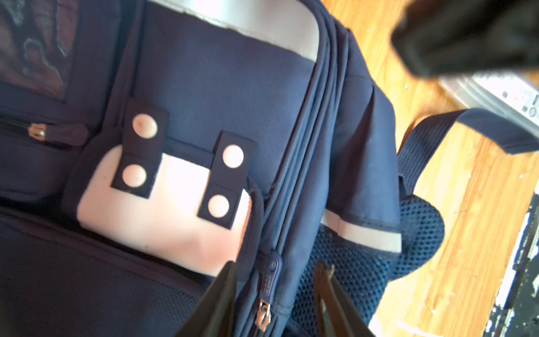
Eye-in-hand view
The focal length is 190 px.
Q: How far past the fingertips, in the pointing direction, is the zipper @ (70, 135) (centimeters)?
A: 5.3 cm.
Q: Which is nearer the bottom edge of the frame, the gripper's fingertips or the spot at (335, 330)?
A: The spot at (335, 330).
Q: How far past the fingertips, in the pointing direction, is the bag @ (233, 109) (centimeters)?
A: 6.1 cm.
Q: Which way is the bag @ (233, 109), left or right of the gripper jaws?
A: Left.
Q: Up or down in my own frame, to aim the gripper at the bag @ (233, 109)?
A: Up.
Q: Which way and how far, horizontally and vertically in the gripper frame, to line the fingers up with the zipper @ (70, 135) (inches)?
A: Left by 5.0 in, then up by 1.9 in.
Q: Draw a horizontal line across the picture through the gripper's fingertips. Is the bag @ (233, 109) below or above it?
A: Above.
